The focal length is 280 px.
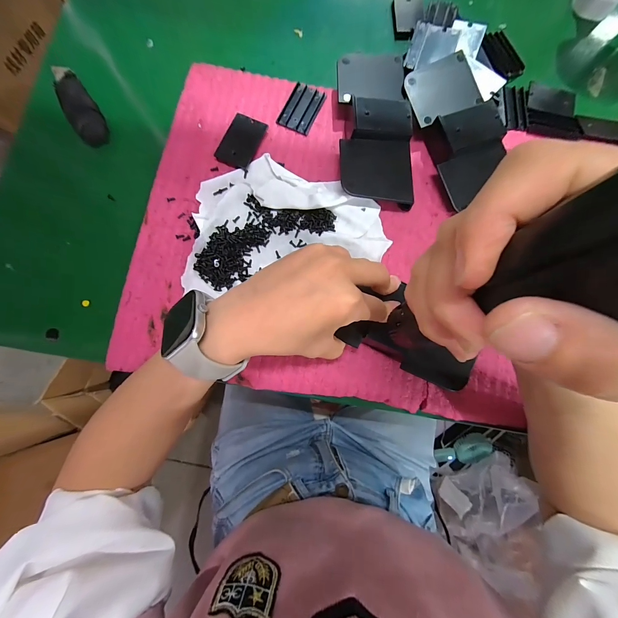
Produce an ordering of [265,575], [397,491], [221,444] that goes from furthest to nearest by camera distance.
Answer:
[221,444] → [397,491] → [265,575]

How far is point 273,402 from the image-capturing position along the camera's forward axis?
0.510m

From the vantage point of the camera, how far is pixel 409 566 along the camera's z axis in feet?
0.732

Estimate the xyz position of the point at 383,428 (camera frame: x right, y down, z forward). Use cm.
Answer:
(12.4, 20.0, 46.8)

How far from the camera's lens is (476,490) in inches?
27.33

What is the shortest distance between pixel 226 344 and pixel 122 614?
17.9cm

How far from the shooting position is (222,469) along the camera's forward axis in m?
0.448

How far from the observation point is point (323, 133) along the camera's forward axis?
0.300 metres

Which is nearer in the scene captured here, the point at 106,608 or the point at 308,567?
the point at 106,608

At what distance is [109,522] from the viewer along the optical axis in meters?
0.205

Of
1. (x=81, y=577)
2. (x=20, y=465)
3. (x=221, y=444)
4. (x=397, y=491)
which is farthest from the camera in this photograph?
(x=20, y=465)

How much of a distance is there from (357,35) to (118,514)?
0.526 metres

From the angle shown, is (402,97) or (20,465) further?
(20,465)

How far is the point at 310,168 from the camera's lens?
0.961 ft

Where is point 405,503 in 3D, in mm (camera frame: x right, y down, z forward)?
(132, 265, 384)

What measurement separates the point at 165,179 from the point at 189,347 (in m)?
0.200

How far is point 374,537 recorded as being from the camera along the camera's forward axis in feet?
0.829

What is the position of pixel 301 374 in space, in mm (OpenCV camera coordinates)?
(-7, 61, 262)

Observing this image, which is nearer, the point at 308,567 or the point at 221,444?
the point at 308,567

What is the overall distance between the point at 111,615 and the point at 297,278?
9.26 inches

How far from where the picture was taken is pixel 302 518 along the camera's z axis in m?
0.282

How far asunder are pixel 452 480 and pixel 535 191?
848 mm

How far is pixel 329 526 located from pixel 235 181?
0.347 metres
